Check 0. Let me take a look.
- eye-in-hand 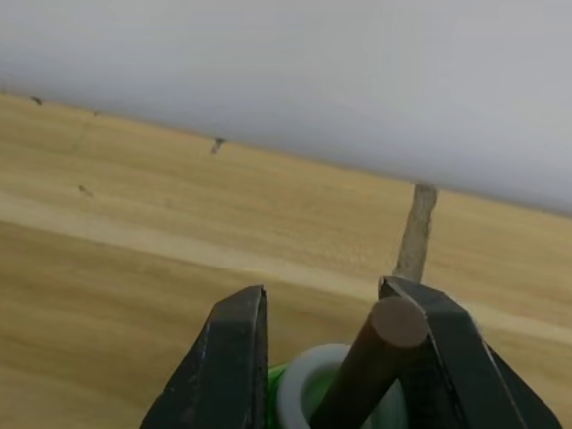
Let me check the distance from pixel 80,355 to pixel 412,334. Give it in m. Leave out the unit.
0.102
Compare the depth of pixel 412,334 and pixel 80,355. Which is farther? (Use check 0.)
pixel 80,355
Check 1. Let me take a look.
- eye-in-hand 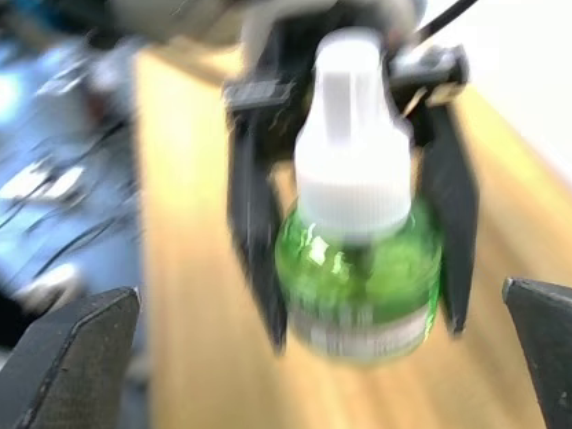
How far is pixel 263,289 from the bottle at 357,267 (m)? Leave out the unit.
0.031
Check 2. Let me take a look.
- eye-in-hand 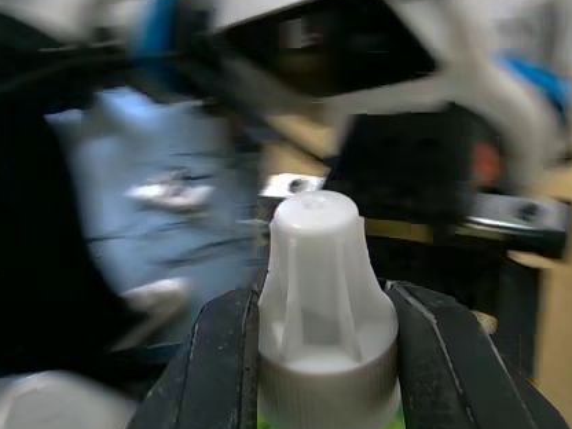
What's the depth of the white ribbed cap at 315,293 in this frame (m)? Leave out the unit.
0.083
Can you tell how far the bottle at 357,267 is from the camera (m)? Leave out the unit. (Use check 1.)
0.118
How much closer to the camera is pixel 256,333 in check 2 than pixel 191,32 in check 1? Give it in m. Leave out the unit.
0.163
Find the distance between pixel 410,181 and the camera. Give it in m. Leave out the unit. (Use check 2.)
0.130
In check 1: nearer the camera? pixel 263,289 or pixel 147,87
pixel 263,289
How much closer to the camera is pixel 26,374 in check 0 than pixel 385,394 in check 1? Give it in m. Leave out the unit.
0.155
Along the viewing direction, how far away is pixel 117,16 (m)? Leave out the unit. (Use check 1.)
0.241
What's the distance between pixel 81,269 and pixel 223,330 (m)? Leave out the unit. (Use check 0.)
0.098
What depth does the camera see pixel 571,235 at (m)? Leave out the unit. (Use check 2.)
0.116
